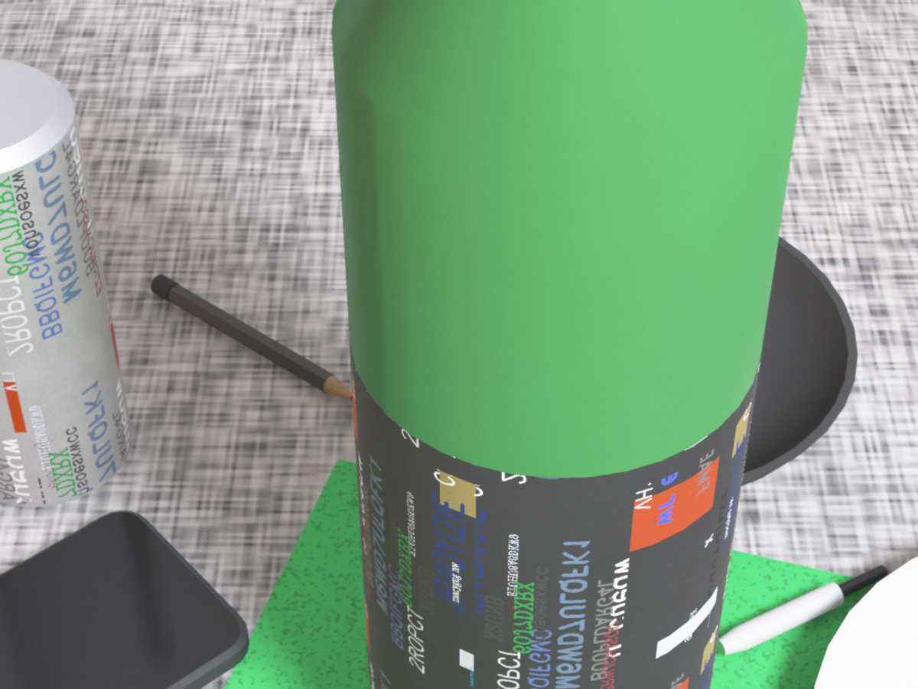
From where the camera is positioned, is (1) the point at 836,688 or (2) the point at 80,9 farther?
(2) the point at 80,9

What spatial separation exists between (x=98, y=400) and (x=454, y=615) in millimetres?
186

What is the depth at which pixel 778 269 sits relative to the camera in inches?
23.83

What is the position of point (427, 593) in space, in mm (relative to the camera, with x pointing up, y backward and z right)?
(-54, -399, -7)

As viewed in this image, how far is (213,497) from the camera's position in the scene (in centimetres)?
56.5

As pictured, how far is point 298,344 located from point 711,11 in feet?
1.08

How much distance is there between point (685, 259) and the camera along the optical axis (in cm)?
32.7

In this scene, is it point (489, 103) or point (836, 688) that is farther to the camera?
point (836, 688)

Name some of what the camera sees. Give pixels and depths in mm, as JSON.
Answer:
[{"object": "pencil", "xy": [249, 337], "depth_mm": 609}]

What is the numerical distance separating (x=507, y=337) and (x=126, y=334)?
309 millimetres

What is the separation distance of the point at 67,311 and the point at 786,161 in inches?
9.68

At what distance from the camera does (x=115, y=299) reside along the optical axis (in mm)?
633

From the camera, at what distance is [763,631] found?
1.700 feet

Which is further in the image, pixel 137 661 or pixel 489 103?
pixel 137 661

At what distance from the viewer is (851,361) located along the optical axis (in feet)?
1.85

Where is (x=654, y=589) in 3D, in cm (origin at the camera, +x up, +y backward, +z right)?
(-5.2, -39.1, 4.2)

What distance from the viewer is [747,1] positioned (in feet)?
1.03

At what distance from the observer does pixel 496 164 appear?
310 mm
